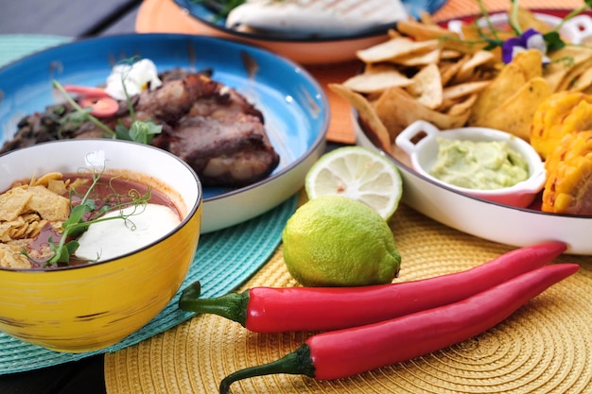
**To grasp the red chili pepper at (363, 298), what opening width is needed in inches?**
0.7 inches

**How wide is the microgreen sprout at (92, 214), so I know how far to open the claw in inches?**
1.4 inches

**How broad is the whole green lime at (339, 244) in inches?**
1.8 inches

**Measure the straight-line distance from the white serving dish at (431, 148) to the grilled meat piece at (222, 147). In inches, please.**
4.9 inches

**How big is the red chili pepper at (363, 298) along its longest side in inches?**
7.3 inches

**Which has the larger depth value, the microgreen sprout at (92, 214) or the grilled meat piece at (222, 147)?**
The grilled meat piece

